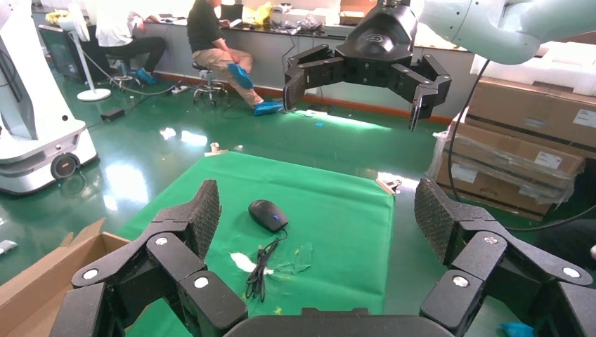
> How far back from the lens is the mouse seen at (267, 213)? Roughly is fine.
74 cm
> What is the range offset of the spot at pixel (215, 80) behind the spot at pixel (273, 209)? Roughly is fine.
253 cm
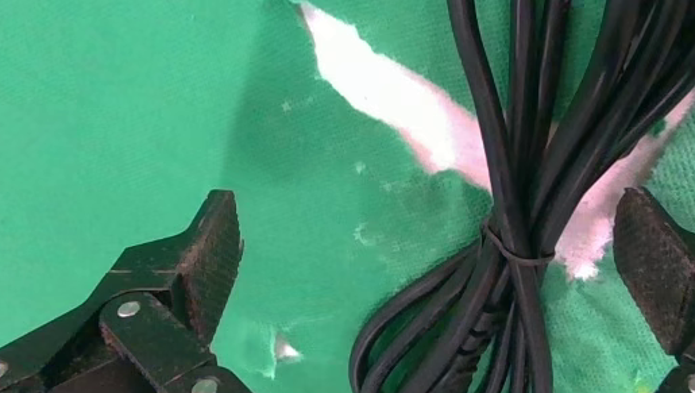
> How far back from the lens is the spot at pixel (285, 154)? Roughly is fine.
18 cm
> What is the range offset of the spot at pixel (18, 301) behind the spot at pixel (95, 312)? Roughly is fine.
14 cm
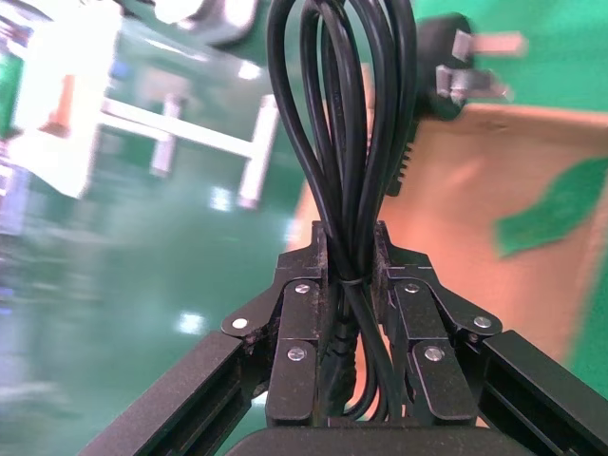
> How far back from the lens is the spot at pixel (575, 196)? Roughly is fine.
27 cm
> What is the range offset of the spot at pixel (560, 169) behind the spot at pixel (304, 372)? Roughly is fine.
19 cm
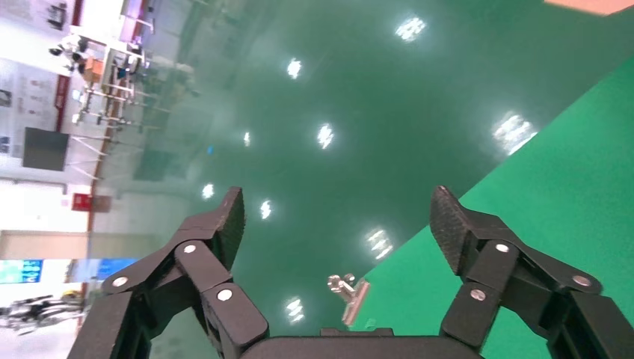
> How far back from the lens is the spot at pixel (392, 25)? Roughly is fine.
62 cm
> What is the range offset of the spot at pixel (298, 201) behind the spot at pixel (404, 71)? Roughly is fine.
20 cm
